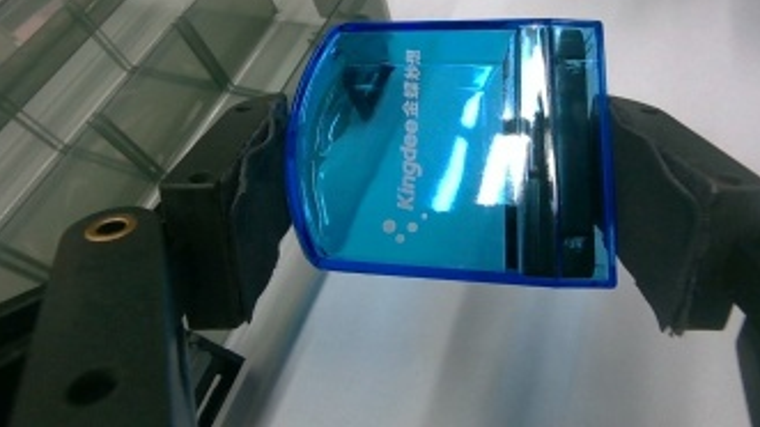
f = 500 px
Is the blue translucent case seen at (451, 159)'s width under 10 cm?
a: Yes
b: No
a
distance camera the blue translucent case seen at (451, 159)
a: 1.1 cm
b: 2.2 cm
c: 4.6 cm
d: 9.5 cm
d
